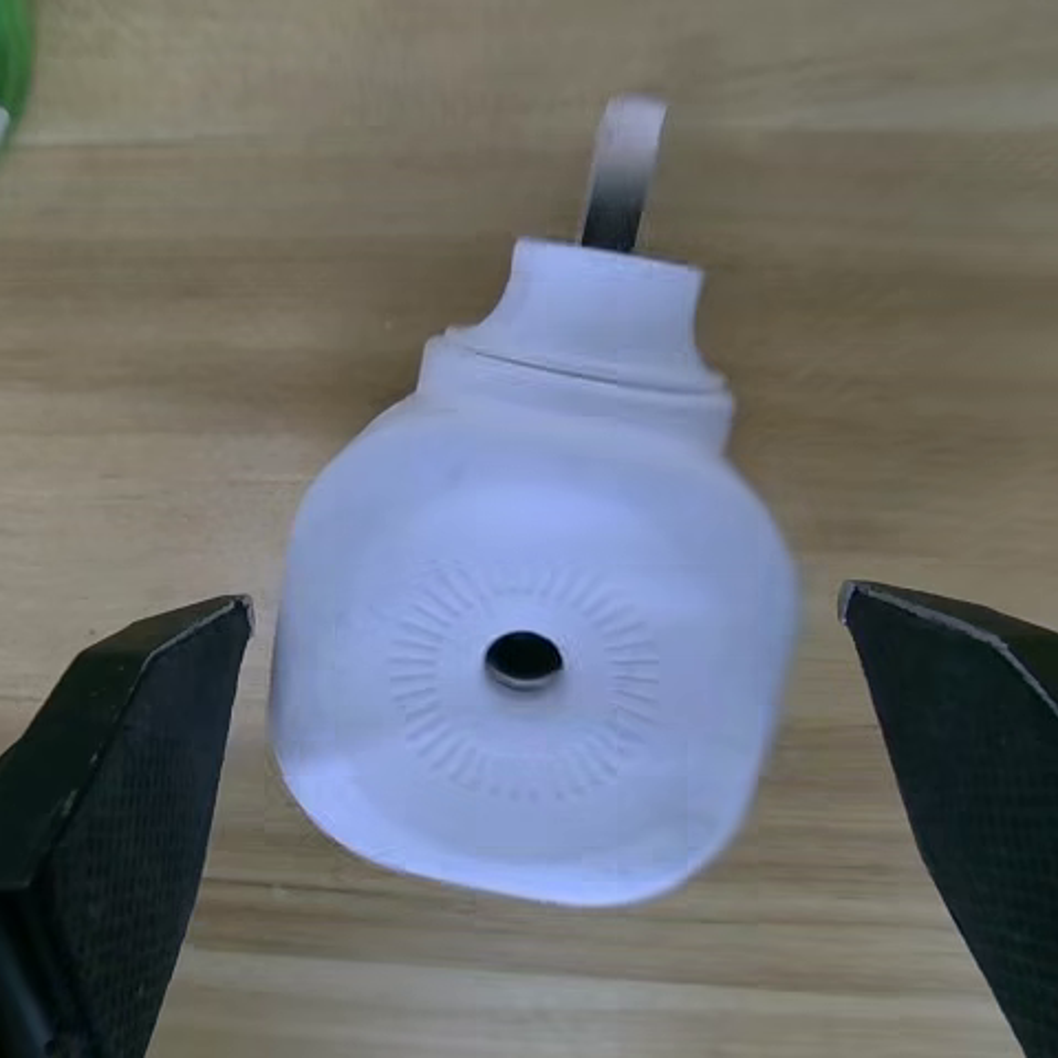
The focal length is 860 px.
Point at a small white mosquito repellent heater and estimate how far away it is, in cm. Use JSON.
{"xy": [543, 605], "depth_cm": 9.0}
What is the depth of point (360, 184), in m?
0.12
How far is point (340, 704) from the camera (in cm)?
9.5
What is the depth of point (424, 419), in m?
0.09
